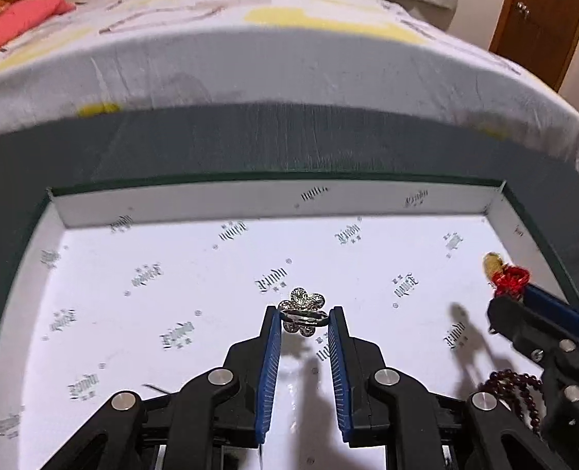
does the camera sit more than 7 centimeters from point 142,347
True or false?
True
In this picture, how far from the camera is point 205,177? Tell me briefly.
Around 18 centimeters.
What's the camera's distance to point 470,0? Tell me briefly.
Looks like 128 centimeters.
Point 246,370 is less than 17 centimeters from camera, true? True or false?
True
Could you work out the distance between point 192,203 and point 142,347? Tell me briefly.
Just about 9 centimeters.
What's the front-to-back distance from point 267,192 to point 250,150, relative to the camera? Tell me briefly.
9 centimeters behind.
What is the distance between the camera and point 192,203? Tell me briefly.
Maybe 19 centimeters.
